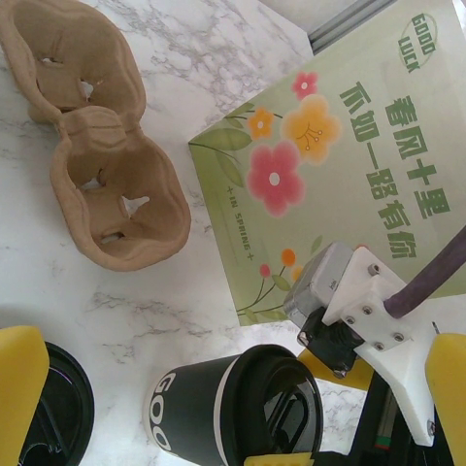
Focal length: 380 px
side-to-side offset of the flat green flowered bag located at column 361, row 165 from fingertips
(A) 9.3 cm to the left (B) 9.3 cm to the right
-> (B) 9.3 cm to the right
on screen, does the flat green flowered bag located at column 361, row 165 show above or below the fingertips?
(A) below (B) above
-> (B) above
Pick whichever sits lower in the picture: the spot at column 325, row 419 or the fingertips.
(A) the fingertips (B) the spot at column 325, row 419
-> (B) the spot at column 325, row 419
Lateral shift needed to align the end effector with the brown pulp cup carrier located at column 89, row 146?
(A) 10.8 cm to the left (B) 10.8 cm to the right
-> (A) 10.8 cm to the left
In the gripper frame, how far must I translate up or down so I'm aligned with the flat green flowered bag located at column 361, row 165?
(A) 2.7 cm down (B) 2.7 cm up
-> (A) 2.7 cm down
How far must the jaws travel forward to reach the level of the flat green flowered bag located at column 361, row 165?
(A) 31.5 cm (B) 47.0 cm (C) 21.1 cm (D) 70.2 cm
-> (C) 21.1 cm
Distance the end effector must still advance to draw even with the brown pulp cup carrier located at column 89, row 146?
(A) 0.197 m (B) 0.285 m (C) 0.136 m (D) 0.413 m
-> (A) 0.197 m
